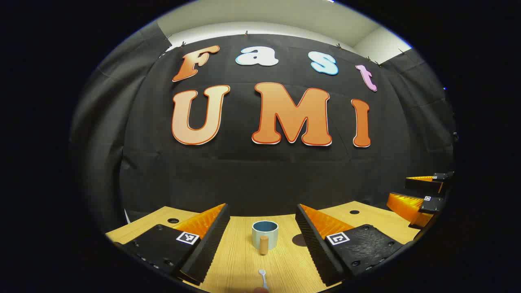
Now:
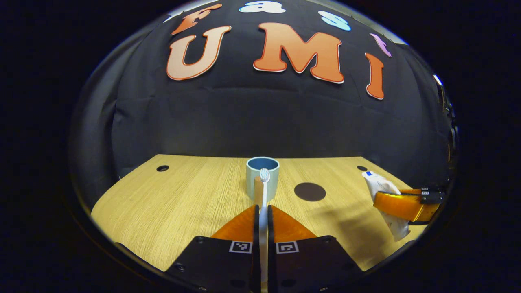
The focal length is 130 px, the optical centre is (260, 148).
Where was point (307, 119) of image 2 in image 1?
[301, 182]
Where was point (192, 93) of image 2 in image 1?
[197, 160]
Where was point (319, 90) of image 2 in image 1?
[310, 155]
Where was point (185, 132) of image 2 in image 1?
[193, 191]
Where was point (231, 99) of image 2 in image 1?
[233, 168]
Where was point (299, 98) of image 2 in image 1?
[293, 165]
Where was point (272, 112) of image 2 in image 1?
[269, 180]
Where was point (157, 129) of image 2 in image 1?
[166, 184]
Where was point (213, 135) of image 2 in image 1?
[218, 197]
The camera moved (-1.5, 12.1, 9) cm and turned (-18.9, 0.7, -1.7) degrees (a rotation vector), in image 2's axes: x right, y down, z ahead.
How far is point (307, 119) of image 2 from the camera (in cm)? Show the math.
In image 1: (301, 182)
Lens distortion: too large to triangulate
Depth: about 47.0 cm
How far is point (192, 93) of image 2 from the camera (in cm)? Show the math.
In image 1: (197, 160)
Lens distortion: too large to triangulate
Depth: about 41.3 cm
